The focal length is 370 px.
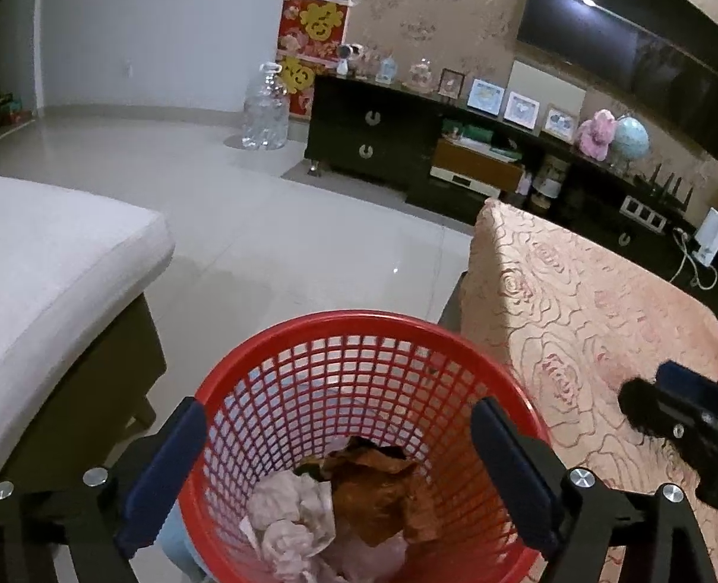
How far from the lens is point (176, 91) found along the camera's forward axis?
1807mm

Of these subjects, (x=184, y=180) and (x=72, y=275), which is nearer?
(x=72, y=275)

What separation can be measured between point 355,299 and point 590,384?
2.270ft

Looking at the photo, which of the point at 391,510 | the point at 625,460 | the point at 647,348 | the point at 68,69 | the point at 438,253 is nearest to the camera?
the point at 391,510

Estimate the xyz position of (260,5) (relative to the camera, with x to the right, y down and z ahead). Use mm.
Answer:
(-473, -1475, 1409)

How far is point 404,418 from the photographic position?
27.7 cm

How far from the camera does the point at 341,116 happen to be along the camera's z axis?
1.285 metres

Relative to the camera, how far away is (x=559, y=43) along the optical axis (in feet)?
3.638

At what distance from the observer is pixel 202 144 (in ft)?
5.317

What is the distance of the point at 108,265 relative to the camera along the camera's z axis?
12.14 inches

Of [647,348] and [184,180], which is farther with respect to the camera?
[184,180]

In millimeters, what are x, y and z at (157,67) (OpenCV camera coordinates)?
(-1217, -1413, 1717)

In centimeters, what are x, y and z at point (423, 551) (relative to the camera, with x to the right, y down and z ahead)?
(4.9, 18.3, 21.0)

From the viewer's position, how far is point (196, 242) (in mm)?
1030

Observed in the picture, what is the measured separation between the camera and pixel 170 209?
3.763 feet

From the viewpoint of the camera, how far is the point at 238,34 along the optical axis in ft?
5.021

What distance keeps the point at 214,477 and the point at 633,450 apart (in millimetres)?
380

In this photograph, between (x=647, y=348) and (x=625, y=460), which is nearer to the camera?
(x=625, y=460)

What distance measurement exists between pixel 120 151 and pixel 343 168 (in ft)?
3.799

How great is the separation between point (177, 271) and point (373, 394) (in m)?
0.828

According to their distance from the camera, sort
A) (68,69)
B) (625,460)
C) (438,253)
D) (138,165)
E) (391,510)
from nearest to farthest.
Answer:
(391,510) → (625,460) → (438,253) → (138,165) → (68,69)

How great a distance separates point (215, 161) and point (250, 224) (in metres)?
0.563

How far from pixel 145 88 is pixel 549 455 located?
8.594 ft
